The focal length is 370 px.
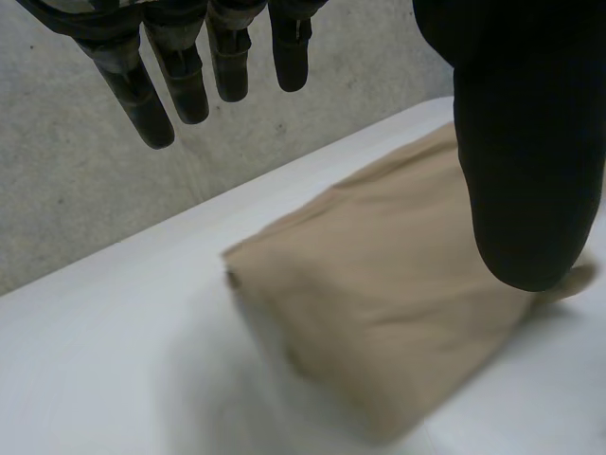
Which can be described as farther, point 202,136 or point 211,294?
point 202,136

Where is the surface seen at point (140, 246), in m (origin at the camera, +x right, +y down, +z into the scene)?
(-0.267, 0.027, 0.606)

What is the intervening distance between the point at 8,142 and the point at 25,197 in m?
0.084

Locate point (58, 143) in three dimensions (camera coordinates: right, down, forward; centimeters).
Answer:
(-38.9, -13.8, 58.4)

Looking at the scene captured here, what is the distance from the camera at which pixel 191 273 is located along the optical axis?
50.2 cm

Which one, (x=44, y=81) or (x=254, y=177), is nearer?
(x=44, y=81)

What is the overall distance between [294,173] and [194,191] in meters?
0.195

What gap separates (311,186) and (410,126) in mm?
310

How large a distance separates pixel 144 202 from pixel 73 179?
0.377ft

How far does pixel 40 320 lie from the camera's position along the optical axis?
1.545 ft

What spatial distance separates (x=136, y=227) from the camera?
665mm

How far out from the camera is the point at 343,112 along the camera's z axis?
849 millimetres

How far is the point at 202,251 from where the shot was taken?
21.57 inches

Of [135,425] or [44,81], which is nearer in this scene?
[135,425]

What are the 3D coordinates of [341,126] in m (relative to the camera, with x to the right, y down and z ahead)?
(0.086, -0.239, 0.853)

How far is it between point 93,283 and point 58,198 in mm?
176

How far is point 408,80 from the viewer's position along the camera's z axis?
36.65 inches

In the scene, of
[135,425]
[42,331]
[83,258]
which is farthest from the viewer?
[83,258]

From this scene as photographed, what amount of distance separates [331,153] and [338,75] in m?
0.184

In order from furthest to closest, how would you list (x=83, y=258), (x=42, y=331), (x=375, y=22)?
(x=375, y=22) > (x=83, y=258) > (x=42, y=331)

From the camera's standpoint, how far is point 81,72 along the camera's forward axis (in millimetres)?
582

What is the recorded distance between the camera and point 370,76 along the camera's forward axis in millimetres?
869

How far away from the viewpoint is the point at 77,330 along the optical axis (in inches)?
17.15
